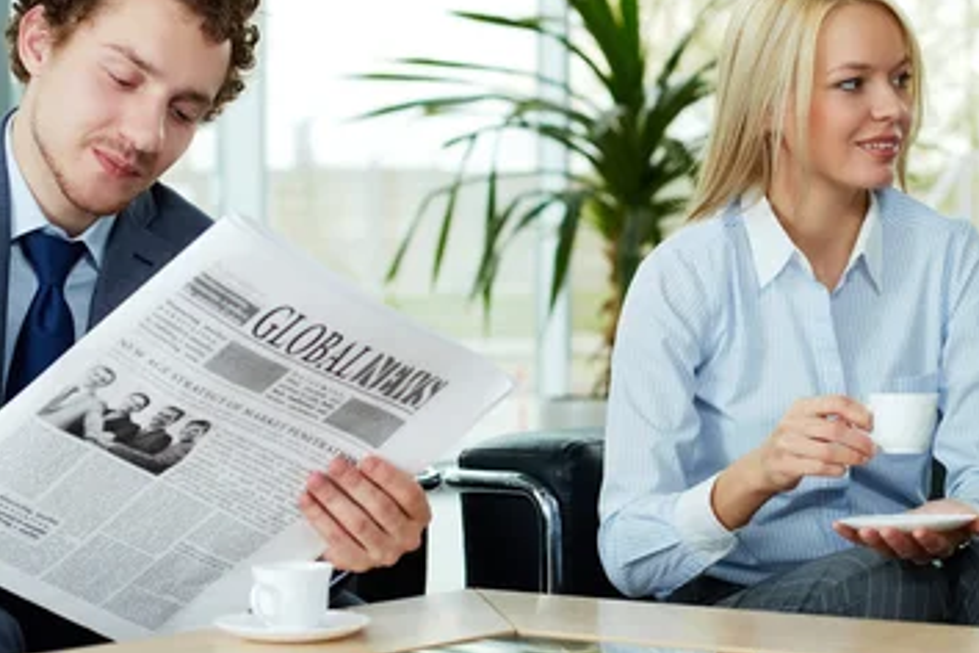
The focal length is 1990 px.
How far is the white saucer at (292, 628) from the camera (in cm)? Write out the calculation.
Endpoints: (217, 629), (369, 624)
True span ≈ 12.9 cm
Span in pixels = √((369 − 217)² + (629 − 624)²) = 152 px
Depth = focal length × true span ÷ span in pixels = 1990 × 12.9 ÷ 152 = 168.9 cm
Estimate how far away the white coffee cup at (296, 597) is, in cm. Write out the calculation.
Endpoints: (249, 593), (329, 593)
True span ≈ 6.8 cm
Span in pixels = 329 − 249 = 80 px
Depth = focal length × true span ÷ span in pixels = 1990 × 6.8 ÷ 80 = 169.2 cm
